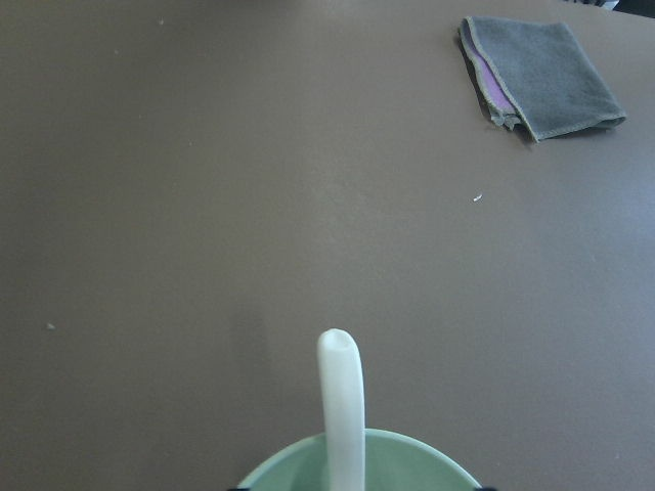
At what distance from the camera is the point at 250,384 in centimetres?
25.1

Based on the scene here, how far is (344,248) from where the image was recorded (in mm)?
303

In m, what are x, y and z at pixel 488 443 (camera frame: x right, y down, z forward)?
(0.089, 0.108, 0.264)

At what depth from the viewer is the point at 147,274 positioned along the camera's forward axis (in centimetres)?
26.7

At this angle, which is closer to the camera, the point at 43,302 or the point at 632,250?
the point at 43,302

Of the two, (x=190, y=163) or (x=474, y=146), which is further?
(x=474, y=146)

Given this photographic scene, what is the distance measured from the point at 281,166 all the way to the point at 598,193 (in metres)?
0.253

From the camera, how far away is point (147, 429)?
231 millimetres

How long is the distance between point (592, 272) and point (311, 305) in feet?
0.679

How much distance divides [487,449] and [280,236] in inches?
6.70

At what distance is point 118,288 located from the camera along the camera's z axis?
0.260 m

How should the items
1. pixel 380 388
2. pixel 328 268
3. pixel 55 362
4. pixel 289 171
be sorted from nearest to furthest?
1. pixel 55 362
2. pixel 380 388
3. pixel 328 268
4. pixel 289 171

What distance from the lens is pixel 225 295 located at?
27.1 cm

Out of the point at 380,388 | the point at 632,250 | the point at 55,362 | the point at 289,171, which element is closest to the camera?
the point at 55,362

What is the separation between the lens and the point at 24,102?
302 mm

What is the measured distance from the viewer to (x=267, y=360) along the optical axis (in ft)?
0.850

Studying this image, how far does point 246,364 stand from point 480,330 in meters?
0.145

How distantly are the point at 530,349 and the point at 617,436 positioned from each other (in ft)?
0.226

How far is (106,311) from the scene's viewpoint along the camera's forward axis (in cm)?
25.3

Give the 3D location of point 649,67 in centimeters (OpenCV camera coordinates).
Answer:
(32.9, -18.6, 48.5)

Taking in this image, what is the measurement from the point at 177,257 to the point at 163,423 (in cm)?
9.2

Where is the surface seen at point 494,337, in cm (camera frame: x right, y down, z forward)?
(10.4, 5.5, 29.7)

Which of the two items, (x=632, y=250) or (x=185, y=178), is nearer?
(x=185, y=178)
